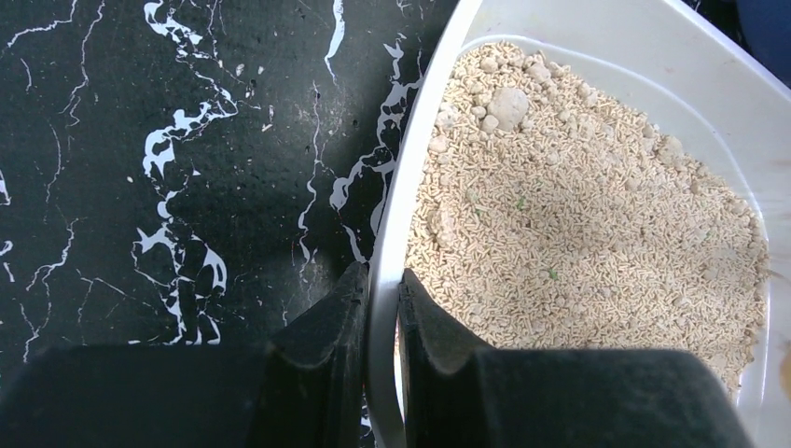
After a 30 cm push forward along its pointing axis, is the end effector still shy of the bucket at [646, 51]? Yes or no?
No.
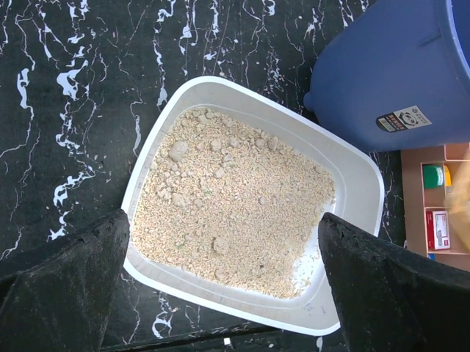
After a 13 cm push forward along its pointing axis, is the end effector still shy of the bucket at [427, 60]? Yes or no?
Yes.
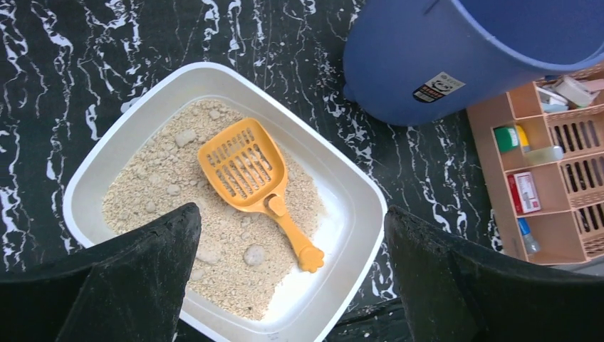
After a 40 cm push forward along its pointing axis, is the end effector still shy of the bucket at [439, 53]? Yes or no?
No.
